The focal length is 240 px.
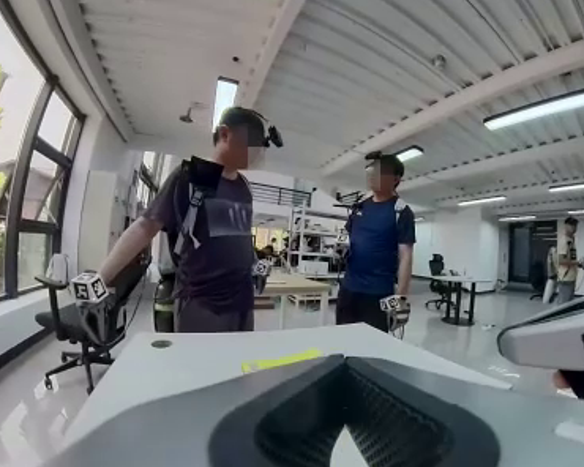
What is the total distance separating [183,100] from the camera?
293.2cm

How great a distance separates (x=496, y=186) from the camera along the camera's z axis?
420.0 centimetres

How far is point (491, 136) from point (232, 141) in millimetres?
3647

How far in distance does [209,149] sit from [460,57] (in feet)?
13.375

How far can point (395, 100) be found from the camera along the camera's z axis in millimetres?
2424

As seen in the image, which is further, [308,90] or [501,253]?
[501,253]

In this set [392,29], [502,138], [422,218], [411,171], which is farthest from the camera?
[422,218]

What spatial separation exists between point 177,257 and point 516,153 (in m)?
4.594

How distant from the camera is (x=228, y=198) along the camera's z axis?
92.7 cm

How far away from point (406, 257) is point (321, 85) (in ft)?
7.189

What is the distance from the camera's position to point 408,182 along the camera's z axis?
4812 millimetres

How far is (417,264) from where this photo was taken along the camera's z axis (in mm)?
5467

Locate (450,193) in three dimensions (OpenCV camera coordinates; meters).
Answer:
(3.669, -0.991, 4.738)

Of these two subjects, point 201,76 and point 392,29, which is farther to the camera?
point 201,76

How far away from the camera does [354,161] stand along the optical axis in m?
4.046

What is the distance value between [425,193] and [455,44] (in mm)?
3955

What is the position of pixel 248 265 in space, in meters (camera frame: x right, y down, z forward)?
(-0.176, 0.129, 0.962)

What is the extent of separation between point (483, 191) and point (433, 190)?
1312 mm

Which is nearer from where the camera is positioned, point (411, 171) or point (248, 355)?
point (248, 355)

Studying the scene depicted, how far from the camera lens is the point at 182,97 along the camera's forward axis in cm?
284.6

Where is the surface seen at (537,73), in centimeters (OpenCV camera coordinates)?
(202.9, -146.3, 115.1)

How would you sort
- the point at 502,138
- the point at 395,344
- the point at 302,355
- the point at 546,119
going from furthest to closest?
the point at 502,138 > the point at 546,119 > the point at 395,344 > the point at 302,355

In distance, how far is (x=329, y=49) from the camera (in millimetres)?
1879
